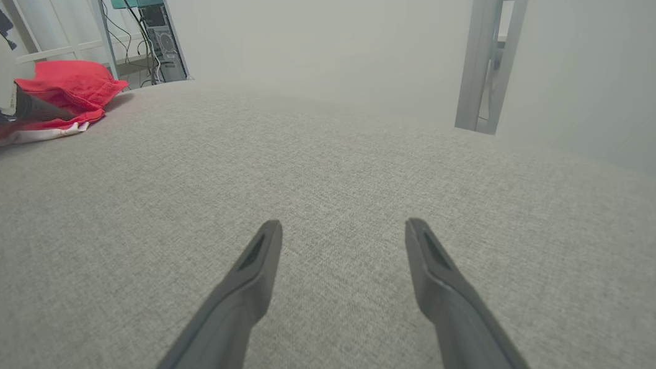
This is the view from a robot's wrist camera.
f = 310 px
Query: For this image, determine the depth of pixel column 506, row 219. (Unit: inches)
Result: I'd estimate 5.9 in.
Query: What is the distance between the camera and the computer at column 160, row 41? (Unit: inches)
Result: 64.6 in.
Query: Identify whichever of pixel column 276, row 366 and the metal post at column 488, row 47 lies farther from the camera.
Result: The metal post at column 488, row 47 is the more distant one.
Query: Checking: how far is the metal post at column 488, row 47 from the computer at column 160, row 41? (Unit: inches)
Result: They're about 66.7 in apart.
